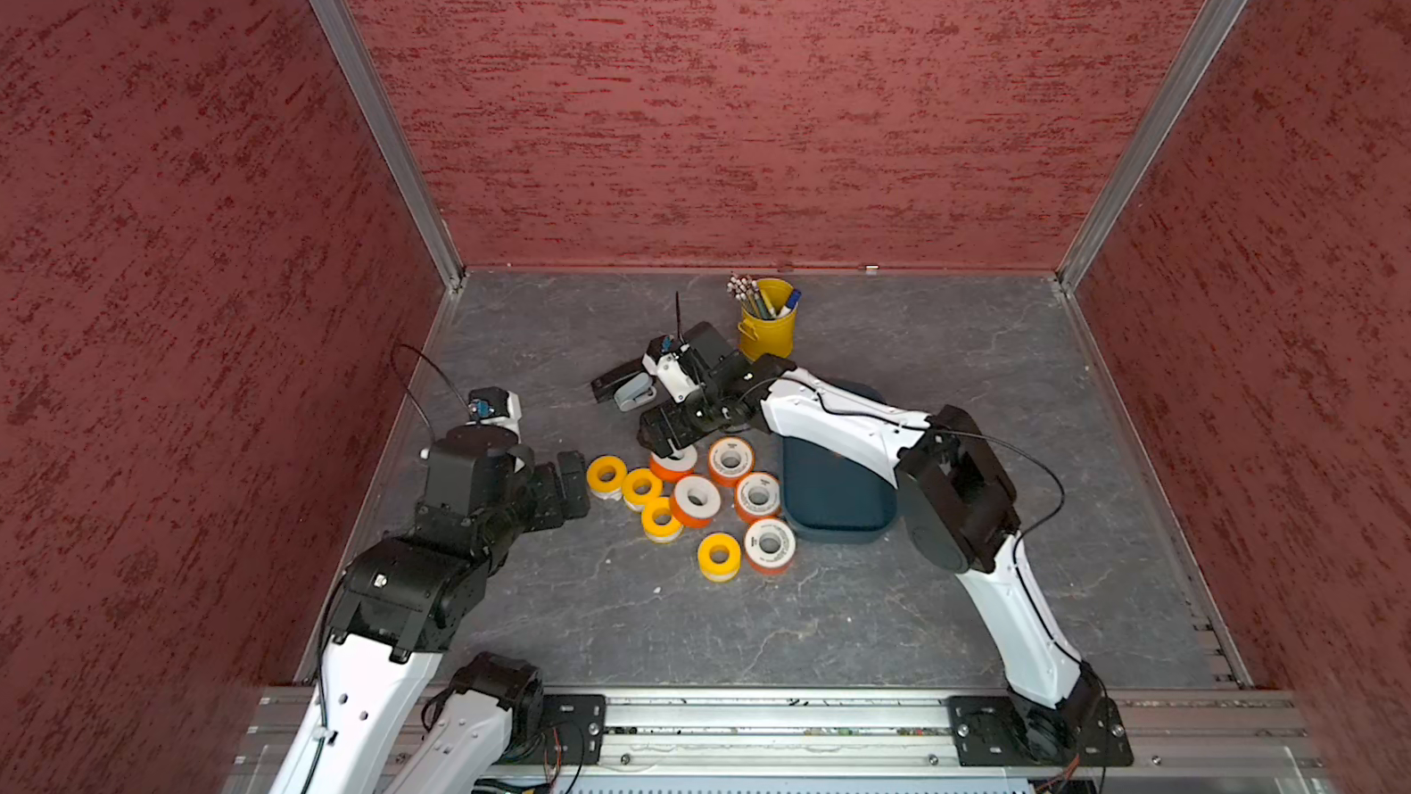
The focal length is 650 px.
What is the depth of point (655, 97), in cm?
98.5
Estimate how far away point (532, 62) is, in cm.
94.0
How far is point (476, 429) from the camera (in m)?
0.55
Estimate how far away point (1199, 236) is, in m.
0.92
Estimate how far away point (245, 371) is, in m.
0.74
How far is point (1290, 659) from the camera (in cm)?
78.6
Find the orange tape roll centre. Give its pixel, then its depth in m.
(696, 500), 0.921 m
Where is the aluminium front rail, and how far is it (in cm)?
(644, 731), 76.6 cm
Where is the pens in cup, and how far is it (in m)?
(744, 288), 0.978 m
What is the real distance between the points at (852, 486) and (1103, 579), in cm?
35.4
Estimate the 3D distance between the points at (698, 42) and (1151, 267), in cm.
79.6
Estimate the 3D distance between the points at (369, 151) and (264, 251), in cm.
29.9
